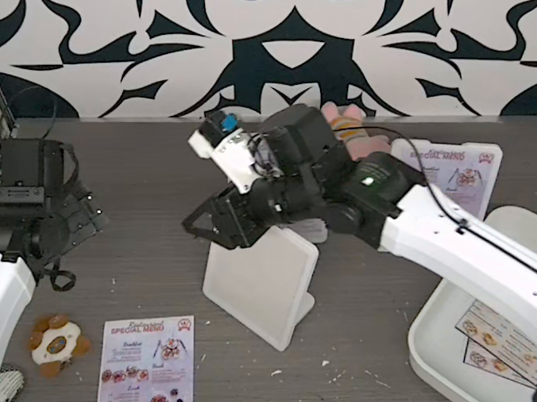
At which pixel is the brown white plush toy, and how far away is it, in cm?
(56, 340), 89.8 cm
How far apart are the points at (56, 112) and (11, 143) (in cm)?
69.0
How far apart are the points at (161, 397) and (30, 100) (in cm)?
68.6
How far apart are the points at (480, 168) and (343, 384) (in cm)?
38.8
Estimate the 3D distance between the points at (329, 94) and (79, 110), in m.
0.52
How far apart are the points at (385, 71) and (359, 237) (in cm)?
68.9
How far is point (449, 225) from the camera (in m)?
0.53
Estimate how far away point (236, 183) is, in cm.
66.6
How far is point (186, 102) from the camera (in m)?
1.24
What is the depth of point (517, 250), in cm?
51.3
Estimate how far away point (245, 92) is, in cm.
122.2
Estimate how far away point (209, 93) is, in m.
1.23
